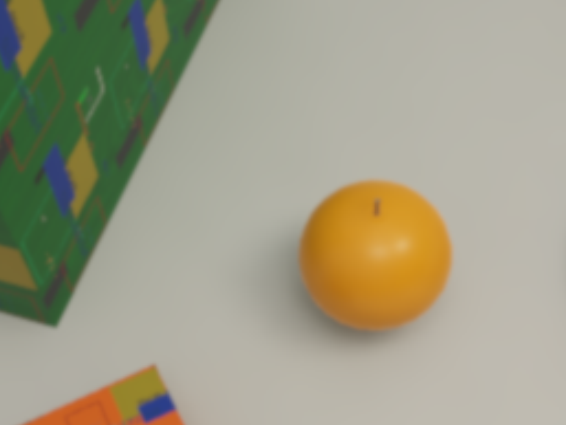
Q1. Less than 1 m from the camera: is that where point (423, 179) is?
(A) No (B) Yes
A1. B

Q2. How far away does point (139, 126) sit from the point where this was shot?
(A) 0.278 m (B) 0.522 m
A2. B

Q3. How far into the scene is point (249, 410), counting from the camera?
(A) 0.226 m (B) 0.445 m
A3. B

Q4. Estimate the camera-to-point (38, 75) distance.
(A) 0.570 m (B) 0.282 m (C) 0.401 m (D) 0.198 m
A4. C

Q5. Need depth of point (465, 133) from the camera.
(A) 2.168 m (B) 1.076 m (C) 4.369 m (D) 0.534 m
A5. D

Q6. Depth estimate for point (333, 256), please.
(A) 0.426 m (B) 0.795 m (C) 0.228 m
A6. A

